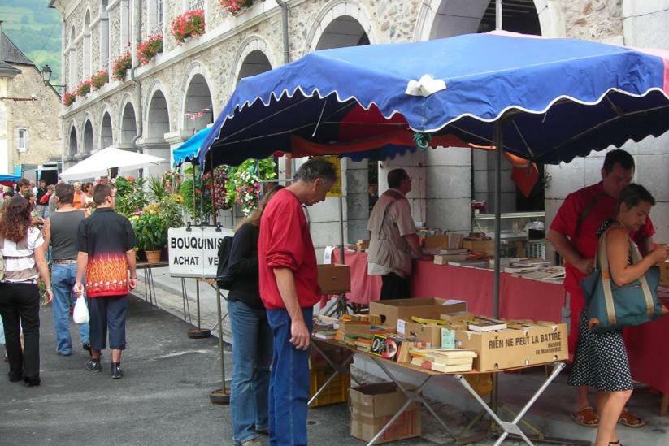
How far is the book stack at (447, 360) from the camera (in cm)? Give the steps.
Endpoints: (409, 361), (474, 360)
True size ≈ 33.0 cm
Size in pixels = √((474 − 409)² + (361 − 360)²) = 65 px
Focal length ≈ 770 px
Distance = focal length × true size / size in pixels = 770 × 33.0 / 65 = 390.9 cm
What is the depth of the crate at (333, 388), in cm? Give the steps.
Endpoints: (310, 385), (350, 385)
True size ≈ 29.6 cm
Size in pixels = 350 − 310 = 40 px
Distance = focal length × true size / size in pixels = 770 × 29.6 / 40 = 569.8 cm
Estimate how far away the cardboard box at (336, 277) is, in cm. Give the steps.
Endpoints: (317, 279), (350, 279)
True size ≈ 26.8 cm
Size in pixels = 350 − 317 = 33 px
Distance = focal length × true size / size in pixels = 770 × 26.8 / 33 = 625.3 cm
